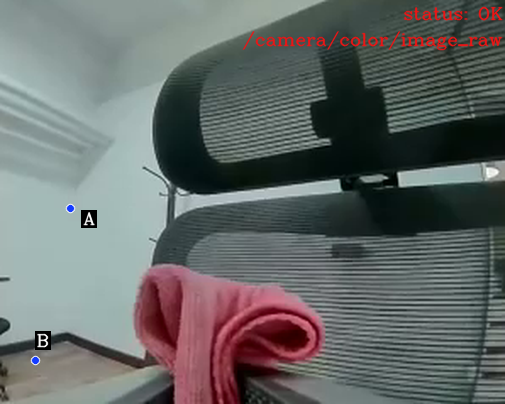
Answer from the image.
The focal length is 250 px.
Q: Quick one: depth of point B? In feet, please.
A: 4.4 ft.
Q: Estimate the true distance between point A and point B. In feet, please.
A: 4.8 ft.
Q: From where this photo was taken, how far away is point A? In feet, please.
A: 7.1 ft.
